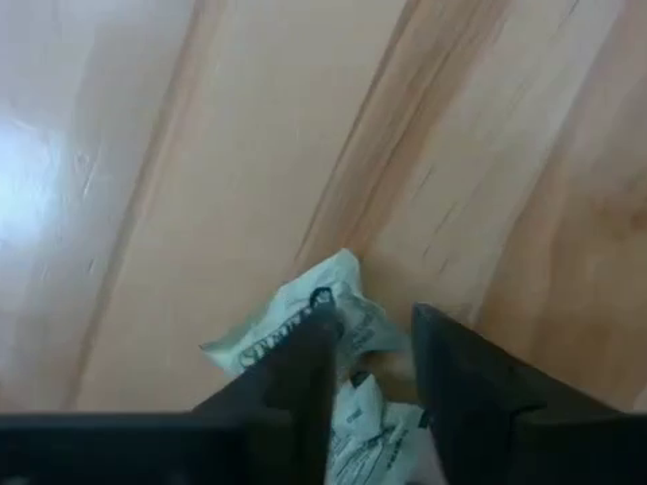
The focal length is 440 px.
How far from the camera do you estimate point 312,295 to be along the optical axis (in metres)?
0.11

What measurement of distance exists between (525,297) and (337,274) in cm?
4.4

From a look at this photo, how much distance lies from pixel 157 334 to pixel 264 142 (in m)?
0.07

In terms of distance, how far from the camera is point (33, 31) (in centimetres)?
14.0

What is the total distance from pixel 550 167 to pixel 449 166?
0.02 m

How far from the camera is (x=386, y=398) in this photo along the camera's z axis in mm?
111

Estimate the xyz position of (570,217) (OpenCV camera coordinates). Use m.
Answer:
(0.054, -0.005, 0.094)

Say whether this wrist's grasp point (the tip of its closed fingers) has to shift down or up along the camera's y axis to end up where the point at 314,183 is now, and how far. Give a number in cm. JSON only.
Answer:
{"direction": "up", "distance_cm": 3.5}

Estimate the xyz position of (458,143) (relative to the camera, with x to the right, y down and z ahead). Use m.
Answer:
(0.031, -0.023, 0.100)

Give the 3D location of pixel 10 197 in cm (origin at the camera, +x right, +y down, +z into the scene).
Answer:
(-10.9, -1.6, 15.3)

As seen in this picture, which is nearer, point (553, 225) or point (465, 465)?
point (465, 465)

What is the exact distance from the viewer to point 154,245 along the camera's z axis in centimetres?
13.4

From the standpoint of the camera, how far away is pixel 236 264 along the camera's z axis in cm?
12.5

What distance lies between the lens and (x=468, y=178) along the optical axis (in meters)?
0.10

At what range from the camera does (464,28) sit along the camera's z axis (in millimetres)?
97

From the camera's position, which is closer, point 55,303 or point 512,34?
point 512,34

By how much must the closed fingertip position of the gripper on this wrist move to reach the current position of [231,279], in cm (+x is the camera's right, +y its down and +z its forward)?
(-4.0, -0.9, 1.7)

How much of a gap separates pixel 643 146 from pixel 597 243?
0.02 m

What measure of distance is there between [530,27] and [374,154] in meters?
0.04

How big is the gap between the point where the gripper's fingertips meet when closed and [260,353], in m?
0.03

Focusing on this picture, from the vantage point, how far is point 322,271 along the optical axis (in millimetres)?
112

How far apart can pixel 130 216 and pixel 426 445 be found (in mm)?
107

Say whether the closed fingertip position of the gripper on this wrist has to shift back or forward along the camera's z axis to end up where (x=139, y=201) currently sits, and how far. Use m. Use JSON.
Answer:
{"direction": "forward", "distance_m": 0.025}

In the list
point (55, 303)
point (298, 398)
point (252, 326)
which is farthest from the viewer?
point (55, 303)

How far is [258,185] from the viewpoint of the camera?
0.12 metres

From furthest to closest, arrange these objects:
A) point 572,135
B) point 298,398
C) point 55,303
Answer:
point 55,303
point 572,135
point 298,398

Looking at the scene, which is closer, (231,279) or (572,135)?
(572,135)
